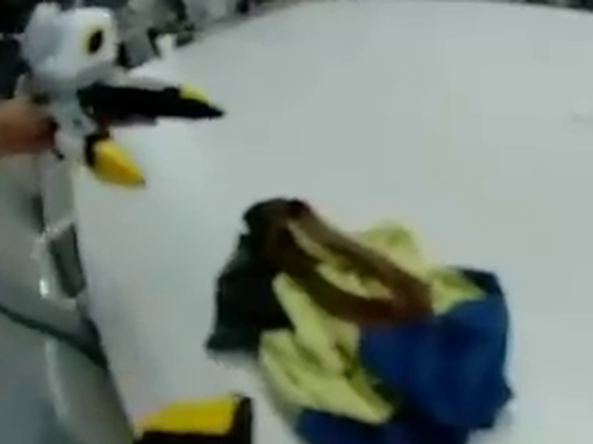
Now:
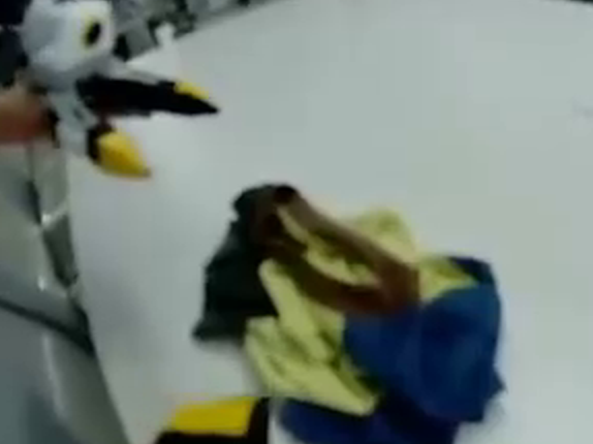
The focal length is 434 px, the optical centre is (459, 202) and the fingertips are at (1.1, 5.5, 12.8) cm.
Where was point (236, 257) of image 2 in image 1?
[248, 269]
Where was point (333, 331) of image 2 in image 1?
[348, 343]
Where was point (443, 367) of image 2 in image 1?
[456, 377]
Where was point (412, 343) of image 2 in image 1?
[425, 354]
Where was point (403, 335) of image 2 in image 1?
[417, 346]
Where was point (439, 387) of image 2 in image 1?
[452, 396]
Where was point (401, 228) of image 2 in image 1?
[411, 240]
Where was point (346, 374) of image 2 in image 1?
[360, 384]
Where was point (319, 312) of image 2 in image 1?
[333, 325]
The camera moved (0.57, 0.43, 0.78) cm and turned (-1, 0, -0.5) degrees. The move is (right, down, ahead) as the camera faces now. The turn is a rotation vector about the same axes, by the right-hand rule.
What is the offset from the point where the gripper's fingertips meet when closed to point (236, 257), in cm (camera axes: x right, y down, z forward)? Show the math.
Match in image 1: (248, 269)
Lens distortion: too large to triangulate
Depth by eye: about 28.4 cm
Right of the camera: about -16.2 cm
Down from the camera: about 4.0 cm
Offset = (right, down, depth) - fingertips = (-16.2, 4.0, 28.4) - (1.1, 5.5, 12.8) = (-17.3, -1.5, 15.6) cm
Between the fingers? no
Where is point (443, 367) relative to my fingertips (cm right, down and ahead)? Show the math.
Match in image 1: (456, 377)
Lens distortion: small
Without the rotation = (456, 377) rotated by (1, 0, 0.5) degrees = (455, 368)
Parallax in x = 455 - 443 = 12 px
Pixels from centre = 455 - 459 = -4 px
Depth = (focal length * move right - pixels from centre * move ahead) / parallax = (434 * 0.57 - (-4) * 0.78) / 12 = (247.38 - (-3.12)) / 12 = 250.5 / 12 = 20.9 cm
Right of the camera: about -0.8 cm
Down from the camera: about 8.4 cm
Offset = (right, down, depth) - fingertips = (-0.8, 8.4, 20.9) - (1.1, 5.5, 12.8) = (-1.9, 2.9, 8.1) cm
Between the fingers? no
